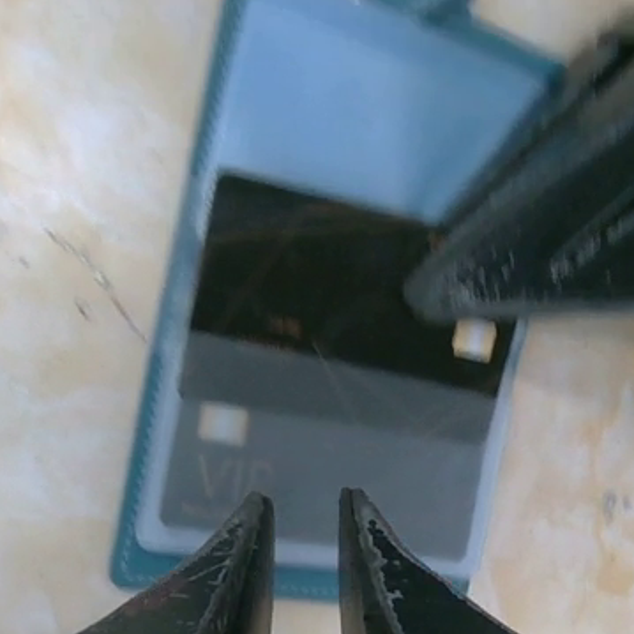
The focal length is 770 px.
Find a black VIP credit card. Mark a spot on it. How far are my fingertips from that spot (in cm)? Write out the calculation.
Where the fingertips would meet: at (305, 511), depth ≈ 14.9 cm
Black VIP credit card: at (338, 392), depth ≈ 19.1 cm
Ahead = object depth - fingertip depth = 19.1 - 14.9 = 4.2 cm
Right of the fingertips ≈ 0.7 cm
Down from the fingertips ≈ -2.4 cm
Straight-line distance = √(ahead² + right² + down²) = √(4.2² + 0.7² + (-2.4)²) = 4.9 cm
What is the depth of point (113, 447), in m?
0.19
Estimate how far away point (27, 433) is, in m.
0.18
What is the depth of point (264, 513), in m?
0.13
